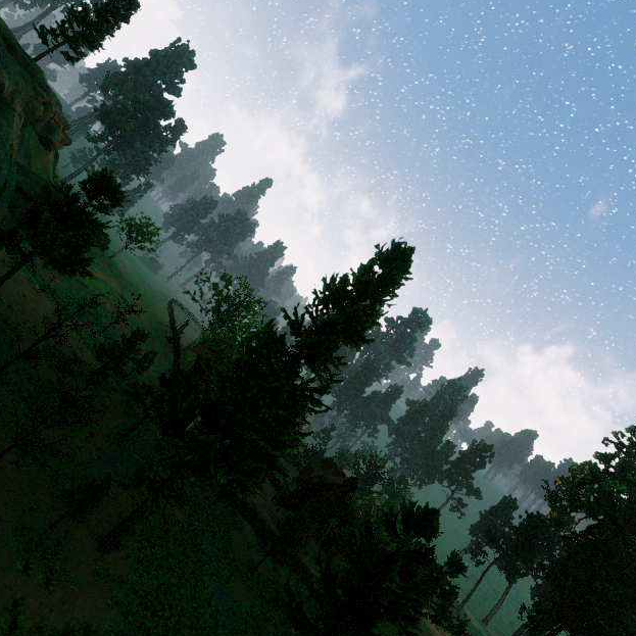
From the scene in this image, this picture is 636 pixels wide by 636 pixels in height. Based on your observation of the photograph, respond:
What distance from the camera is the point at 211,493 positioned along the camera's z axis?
96.6 feet

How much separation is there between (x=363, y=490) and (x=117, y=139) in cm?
9430

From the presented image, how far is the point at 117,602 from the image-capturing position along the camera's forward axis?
16.6 m

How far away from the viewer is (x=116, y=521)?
19811mm

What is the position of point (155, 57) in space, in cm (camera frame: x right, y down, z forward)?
(-3709, -5934, 7497)

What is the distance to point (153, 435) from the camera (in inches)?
1147

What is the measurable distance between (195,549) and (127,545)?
201 inches

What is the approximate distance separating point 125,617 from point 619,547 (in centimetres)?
7513

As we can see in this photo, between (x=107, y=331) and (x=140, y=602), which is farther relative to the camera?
(x=107, y=331)

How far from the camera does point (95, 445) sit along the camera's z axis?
72.6 ft

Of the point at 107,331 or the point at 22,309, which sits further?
the point at 107,331

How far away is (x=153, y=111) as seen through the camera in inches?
2904

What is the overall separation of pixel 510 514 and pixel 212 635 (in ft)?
271

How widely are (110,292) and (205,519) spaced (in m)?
35.7

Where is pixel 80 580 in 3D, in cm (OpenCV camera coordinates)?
(-1177, 1299, 1590)

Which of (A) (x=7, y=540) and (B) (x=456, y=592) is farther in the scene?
(B) (x=456, y=592)

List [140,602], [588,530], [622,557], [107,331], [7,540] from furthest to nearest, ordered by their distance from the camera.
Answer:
1. [588,530]
2. [622,557]
3. [107,331]
4. [140,602]
5. [7,540]

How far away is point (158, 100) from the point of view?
240 ft

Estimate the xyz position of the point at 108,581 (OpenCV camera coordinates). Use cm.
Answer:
(-1107, 1394, 1701)

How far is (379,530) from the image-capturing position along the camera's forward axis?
124 feet

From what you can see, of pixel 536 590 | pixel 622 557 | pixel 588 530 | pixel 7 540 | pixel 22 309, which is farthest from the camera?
pixel 536 590

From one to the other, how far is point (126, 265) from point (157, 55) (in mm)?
48550

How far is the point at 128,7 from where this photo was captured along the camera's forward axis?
43.6 m
